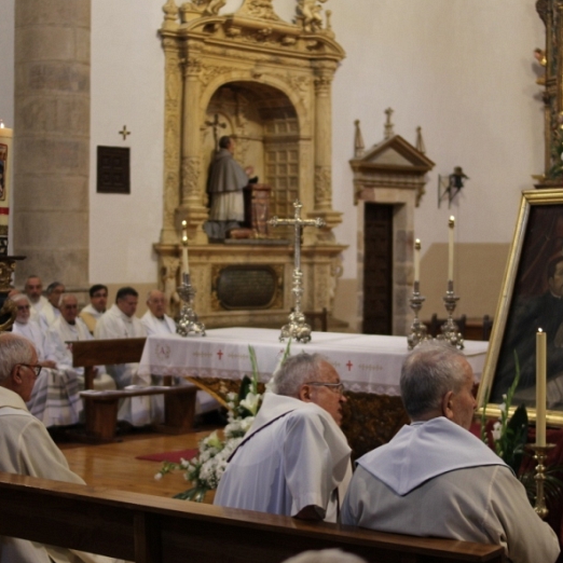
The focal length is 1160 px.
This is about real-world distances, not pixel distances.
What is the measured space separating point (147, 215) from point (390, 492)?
11.2 metres

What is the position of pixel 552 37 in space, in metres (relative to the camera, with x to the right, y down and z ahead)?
(1.98, -1.78, 8.43)

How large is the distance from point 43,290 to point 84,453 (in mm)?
3900

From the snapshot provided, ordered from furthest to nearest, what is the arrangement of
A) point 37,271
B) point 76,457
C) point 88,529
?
point 37,271 > point 76,457 > point 88,529

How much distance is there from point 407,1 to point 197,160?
4.68 m

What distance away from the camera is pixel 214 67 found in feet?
48.1

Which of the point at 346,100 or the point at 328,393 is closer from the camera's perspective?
the point at 328,393

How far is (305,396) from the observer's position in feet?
12.4

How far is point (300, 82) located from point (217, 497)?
1239 cm

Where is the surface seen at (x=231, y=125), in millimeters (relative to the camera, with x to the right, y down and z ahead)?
(-680, -2114, 15710)

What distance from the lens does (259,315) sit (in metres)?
15.2

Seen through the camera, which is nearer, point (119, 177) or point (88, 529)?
point (88, 529)

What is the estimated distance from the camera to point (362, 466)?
3.17 meters

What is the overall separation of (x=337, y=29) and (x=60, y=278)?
5793 mm

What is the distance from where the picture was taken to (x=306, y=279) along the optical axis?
1584 centimetres

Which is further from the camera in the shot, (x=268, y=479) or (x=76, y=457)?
(x=76, y=457)

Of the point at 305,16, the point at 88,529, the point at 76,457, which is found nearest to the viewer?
the point at 88,529

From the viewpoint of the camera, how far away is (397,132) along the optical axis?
55.4 ft

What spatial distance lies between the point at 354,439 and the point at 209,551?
14.6ft

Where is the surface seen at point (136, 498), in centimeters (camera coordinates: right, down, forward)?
(-42, 63, 335)

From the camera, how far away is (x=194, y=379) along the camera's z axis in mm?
8215

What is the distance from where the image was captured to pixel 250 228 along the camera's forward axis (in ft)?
50.7

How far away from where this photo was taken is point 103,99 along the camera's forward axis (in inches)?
531
